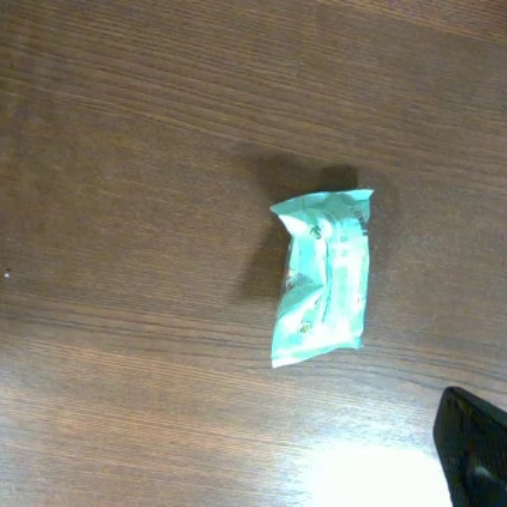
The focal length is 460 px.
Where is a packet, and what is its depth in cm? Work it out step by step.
Position in the image: (323, 217)
Edges: (321, 193), (323, 353)
Size in pixels = √((323 − 321)² + (353 − 193)²) = 160 px
Real size ≈ 11.2 cm
Distance from the camera = focal length × real size / size in pixels = 460 × 11.2 / 160 = 32.2 cm
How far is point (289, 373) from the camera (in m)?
0.366
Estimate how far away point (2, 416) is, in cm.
36.2
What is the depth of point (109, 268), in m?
0.345
